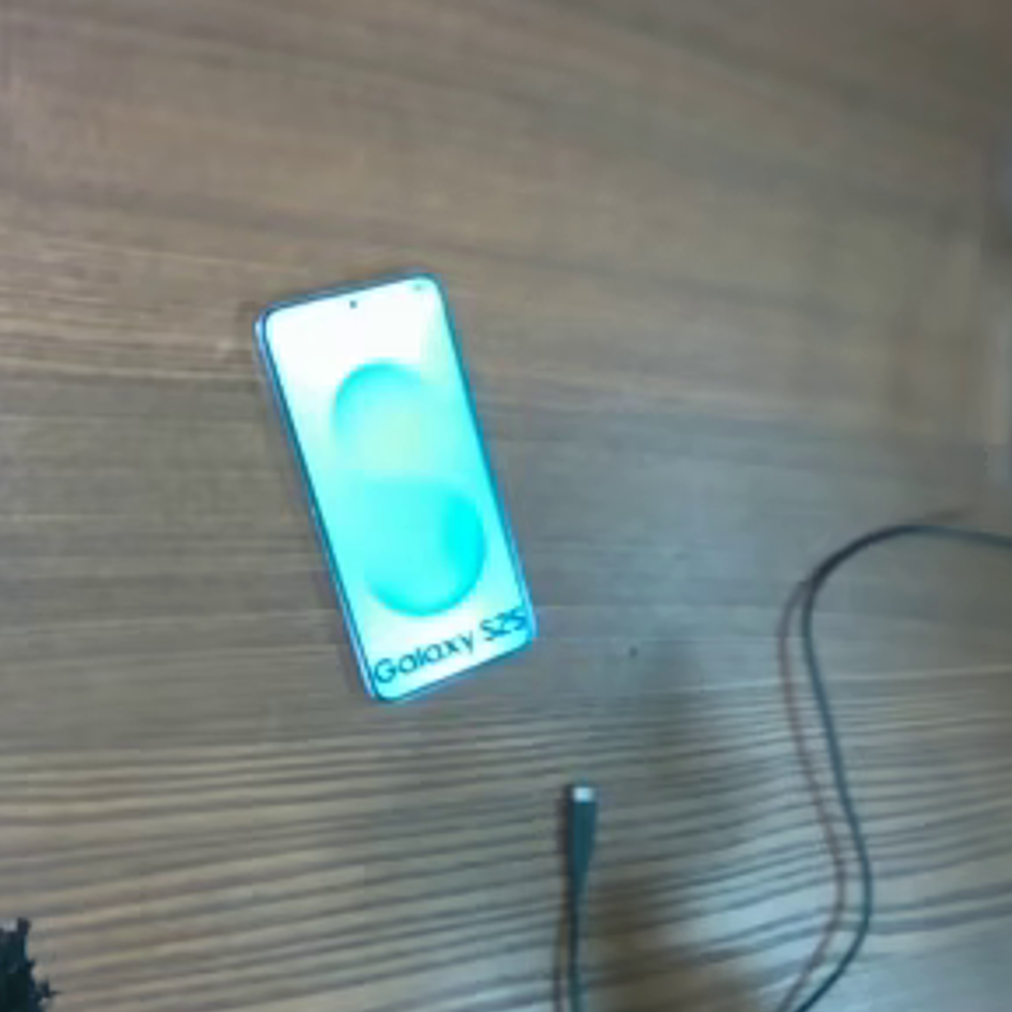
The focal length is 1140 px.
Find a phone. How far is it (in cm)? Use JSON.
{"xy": [358, 344], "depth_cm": 39.8}
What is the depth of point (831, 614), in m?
0.537
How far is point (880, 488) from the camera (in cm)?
54.9
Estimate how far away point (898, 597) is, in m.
0.560
